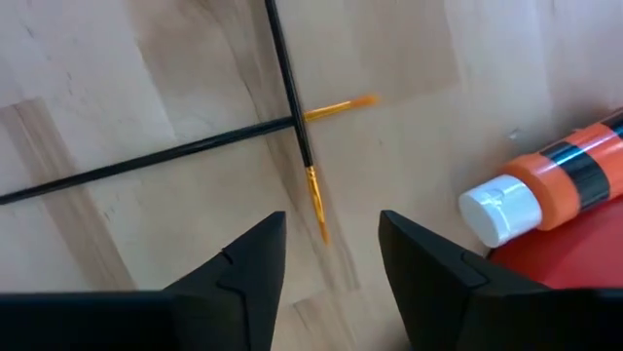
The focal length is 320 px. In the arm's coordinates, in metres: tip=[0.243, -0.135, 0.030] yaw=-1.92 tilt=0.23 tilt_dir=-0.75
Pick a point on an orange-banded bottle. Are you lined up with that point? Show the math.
Orange-banded bottle: pixel (557, 180)
Going straight down, the gripper lands at: (324, 199)
Error right in the image ≈ 0.095 m
Error up in the image ≈ 0.012 m
Image right, in the arm's axes = (cos(yaw), sin(yaw)) = (cos(-1.92), sin(-1.92)) = (-0.342, -0.940)
Image up, in the arm's axes = (-sin(yaw), cos(yaw)) = (0.940, -0.342)
Move = error right * image right + error up * image up = 0.095 * (-0.342, -0.940) + 0.012 * (0.940, -0.342) = (-0.021, -0.093) m
Goal = tip + move = (0.243, -0.135) + (-0.021, -0.093) = (0.222, -0.228) m
Distance to move = sqrt((-0.021)^2 + (-0.093)^2) = 0.095 m
Lined up (within 0.02 m)? 0.095 >= 0.02, so no
